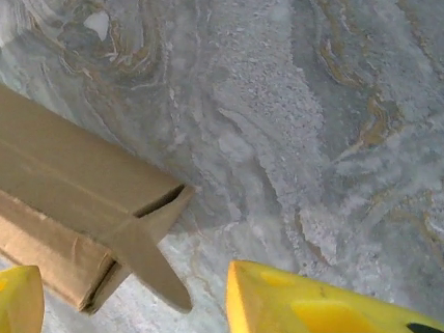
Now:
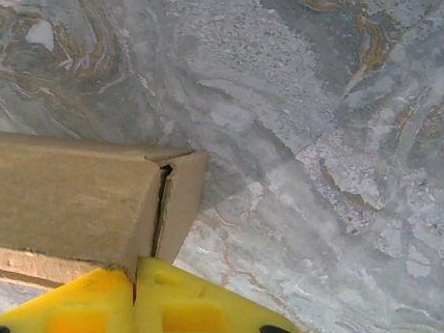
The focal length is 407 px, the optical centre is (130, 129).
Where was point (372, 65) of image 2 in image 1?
[368, 144]
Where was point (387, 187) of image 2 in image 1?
[345, 249]
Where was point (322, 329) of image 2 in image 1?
out of view
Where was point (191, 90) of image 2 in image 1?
[209, 114]
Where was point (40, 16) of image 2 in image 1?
[102, 7]
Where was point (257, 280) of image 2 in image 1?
[211, 289]
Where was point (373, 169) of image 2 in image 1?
[338, 231]
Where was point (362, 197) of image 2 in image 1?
[321, 250]
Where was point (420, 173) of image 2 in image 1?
[376, 247]
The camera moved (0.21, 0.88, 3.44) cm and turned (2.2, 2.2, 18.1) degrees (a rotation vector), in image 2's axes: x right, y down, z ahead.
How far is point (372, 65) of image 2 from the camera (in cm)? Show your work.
Match in image 1: (368, 144)
Lens distortion: small
Without the rotation = (368, 144) rotated by (-2.2, -2.2, -18.1) degrees = (343, 88)
Parallax in x = 343 − 372 = -29 px
Pixels from centre = 343 − 130 = 213 px
Depth = (focal length × move right − pixels from centre × move ahead) ÷ parallax = (407 × 0.21 − 213 × 3.44) ÷ (-29) = (85.47 − 732.72) ÷ (-29) = -647.25 ÷ (-29) = 22.3 cm
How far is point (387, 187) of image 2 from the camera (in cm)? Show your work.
Match in image 1: (345, 249)
Lens distortion: small
Without the rotation = (345, 249) rotated by (-2.2, -2.2, -18.1) degrees = (356, 193)
Parallax in x = 356 − 387 = -31 px
Pixels from centre = 356 − 130 = 226 px
Depth = (focal length × move right − pixels from centre × move ahead) ÷ parallax = (407 × 0.21 − 226 × 3.44) ÷ (-31) = (85.47 − 777.44) ÷ (-31) = -691.97 ÷ (-31) = 22.3 cm
